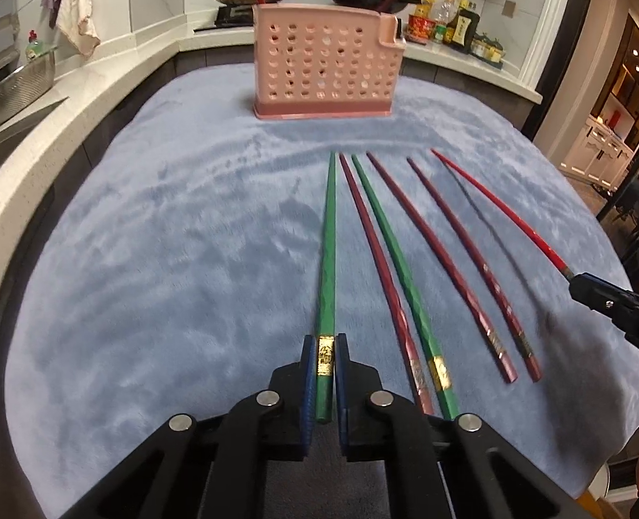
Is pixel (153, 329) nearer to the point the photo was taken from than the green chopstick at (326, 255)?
Yes.
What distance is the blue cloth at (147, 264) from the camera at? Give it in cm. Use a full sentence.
In this image, the depth of the blue cloth at (147, 264) is roughly 17.3 cm.
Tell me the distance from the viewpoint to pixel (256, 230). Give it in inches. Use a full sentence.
Pixel (256, 230) is at a depth of 7.9 in.
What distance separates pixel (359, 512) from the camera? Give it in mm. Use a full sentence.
The estimated depth of pixel (359, 512) from the camera is 102 mm.
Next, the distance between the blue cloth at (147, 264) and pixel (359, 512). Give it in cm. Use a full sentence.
The distance from the blue cloth at (147, 264) to pixel (359, 512) is 20.0 cm.
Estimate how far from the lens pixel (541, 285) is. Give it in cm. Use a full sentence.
The depth of pixel (541, 285) is 19.8 cm.
